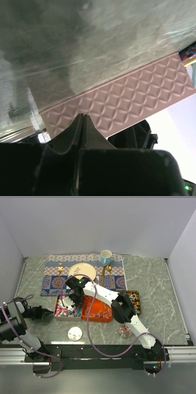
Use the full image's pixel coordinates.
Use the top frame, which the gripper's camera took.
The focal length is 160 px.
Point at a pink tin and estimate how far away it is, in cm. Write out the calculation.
Location: (124, 102)
Opposite edges: (50, 134), (188, 74)
Apparent size = √((188 − 50)² + (134 − 74)²) = 150 px
Actual size ≈ 15.8 cm
Depth = focal length × actual size ÷ apparent size = 160 × 15.8 ÷ 150 = 16.9 cm
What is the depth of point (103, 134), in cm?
15.6
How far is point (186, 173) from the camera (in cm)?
97.9
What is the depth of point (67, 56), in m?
0.062
